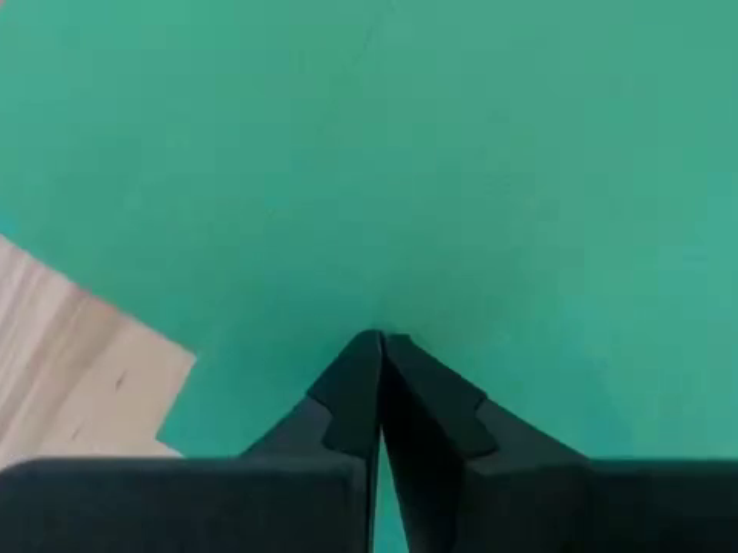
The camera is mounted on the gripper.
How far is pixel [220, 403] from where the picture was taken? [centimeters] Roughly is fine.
10 centimeters

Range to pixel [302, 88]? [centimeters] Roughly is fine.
10 centimeters

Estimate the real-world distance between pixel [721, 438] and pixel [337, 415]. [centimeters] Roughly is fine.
10 centimeters

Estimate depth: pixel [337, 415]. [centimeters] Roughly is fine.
7 centimeters

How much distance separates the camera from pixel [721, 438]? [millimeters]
115 millimeters

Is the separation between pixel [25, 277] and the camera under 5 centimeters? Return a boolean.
false

